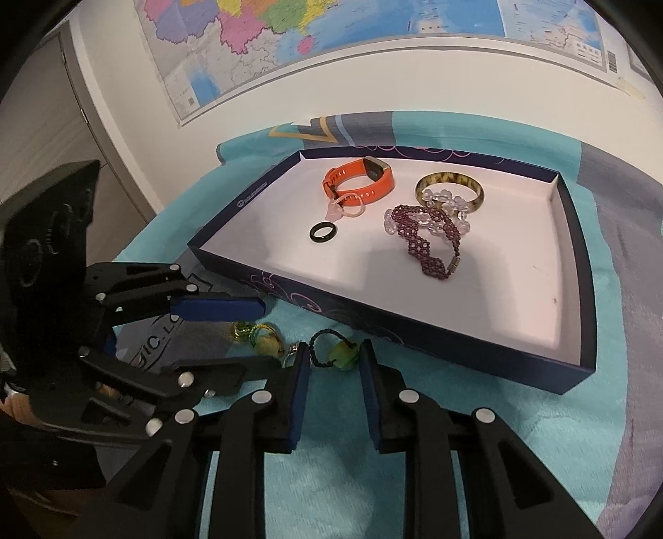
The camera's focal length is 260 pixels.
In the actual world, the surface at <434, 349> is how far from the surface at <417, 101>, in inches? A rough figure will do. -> 12
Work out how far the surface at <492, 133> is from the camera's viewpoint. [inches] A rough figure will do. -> 9
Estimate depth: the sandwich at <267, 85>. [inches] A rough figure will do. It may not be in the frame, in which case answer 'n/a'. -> n/a
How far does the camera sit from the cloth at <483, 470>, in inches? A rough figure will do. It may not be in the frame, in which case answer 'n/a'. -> 2
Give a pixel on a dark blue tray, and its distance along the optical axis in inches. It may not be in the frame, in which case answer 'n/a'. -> <289, 295>, 6 inches
